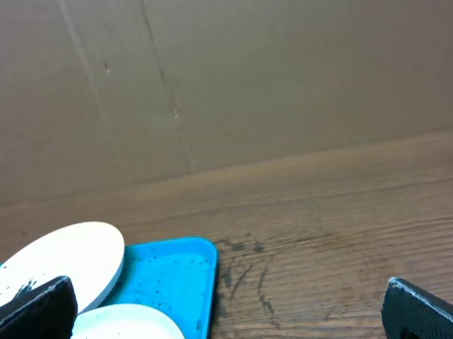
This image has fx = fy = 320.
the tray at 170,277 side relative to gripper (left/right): left
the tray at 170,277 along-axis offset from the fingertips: 22.3 centimetres
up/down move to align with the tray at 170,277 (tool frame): down by 19.5 centimetres
